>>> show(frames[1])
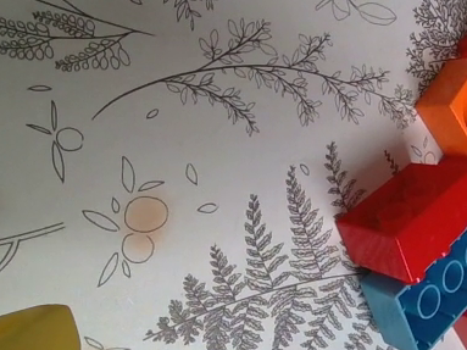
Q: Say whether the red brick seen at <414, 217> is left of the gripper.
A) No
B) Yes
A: A)
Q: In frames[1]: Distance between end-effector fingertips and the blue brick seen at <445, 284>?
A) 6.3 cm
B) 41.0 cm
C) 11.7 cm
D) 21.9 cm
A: C)
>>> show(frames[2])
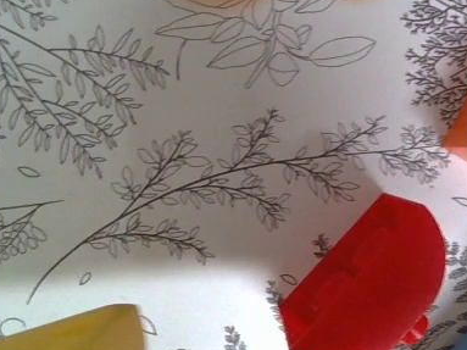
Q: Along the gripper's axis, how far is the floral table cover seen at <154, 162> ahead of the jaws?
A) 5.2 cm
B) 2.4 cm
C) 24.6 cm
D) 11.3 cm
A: A)
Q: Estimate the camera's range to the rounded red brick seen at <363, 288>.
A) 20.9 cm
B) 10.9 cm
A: B)
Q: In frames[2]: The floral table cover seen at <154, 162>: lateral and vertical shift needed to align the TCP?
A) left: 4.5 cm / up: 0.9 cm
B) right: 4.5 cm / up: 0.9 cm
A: A)
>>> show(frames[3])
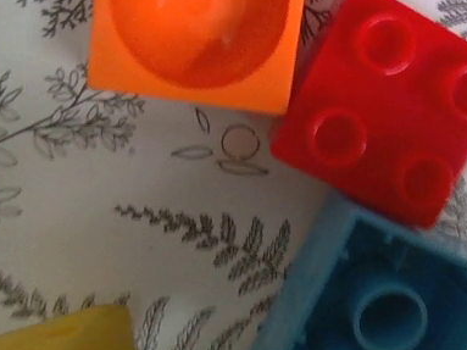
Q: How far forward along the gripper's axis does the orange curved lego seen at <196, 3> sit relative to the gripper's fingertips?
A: 1.3 cm
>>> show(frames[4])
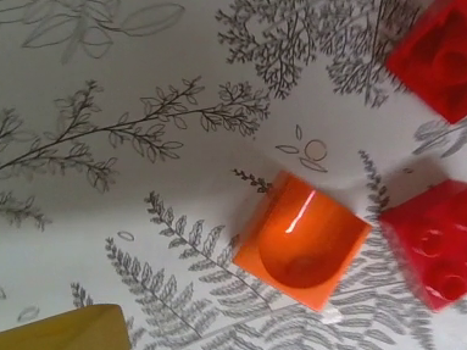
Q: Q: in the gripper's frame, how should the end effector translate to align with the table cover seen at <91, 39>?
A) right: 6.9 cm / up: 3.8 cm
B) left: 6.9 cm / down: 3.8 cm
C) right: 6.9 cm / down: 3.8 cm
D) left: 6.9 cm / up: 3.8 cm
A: D)
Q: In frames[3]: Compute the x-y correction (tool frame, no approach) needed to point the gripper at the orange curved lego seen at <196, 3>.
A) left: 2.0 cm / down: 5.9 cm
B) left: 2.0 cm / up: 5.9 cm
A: B)
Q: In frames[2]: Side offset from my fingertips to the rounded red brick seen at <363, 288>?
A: right: 1.2 cm
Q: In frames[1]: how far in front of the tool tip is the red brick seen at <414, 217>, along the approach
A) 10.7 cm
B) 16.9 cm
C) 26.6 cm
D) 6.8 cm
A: D)
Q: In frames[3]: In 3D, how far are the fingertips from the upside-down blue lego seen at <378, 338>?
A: 1.6 cm
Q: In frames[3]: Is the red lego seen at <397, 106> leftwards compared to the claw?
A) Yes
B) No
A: B)
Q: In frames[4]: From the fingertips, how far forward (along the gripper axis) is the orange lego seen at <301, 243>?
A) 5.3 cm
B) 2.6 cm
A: A)
